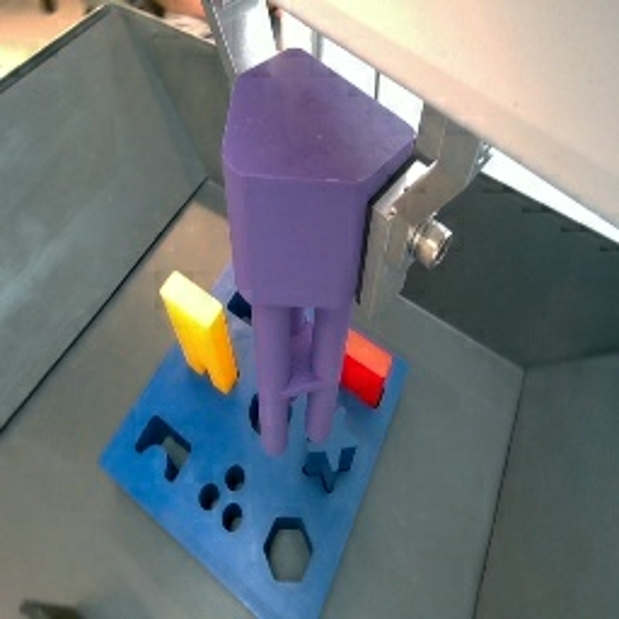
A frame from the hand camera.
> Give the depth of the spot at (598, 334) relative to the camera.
39.1 cm
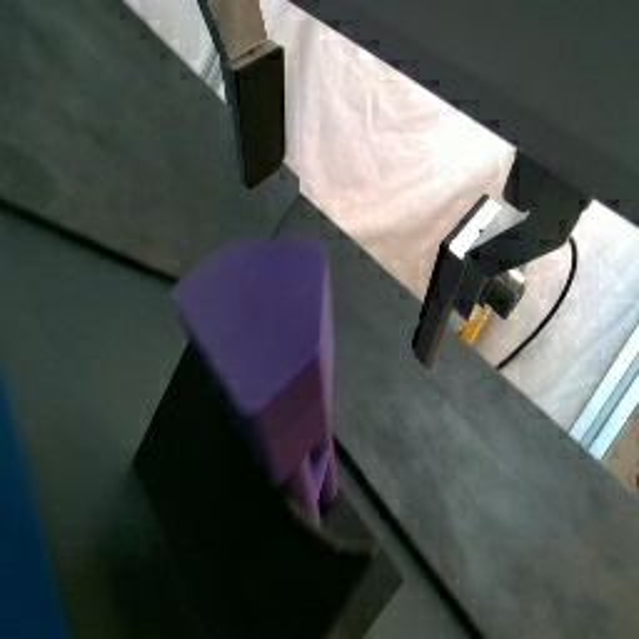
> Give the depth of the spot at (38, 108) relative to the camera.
32.6 cm
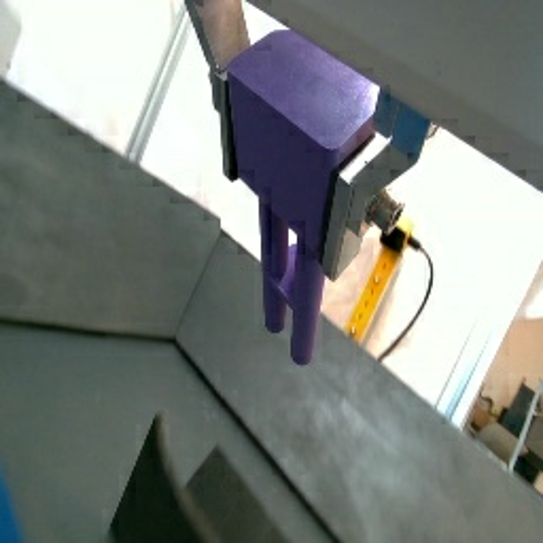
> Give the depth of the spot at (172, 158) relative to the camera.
94.6 cm
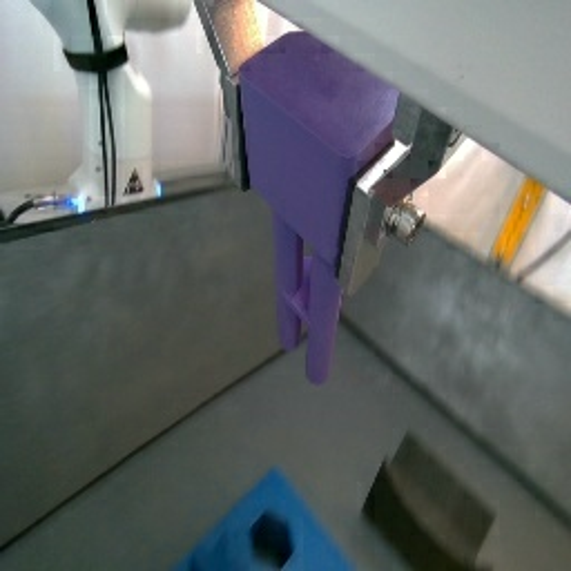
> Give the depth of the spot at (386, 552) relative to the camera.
39.5 cm
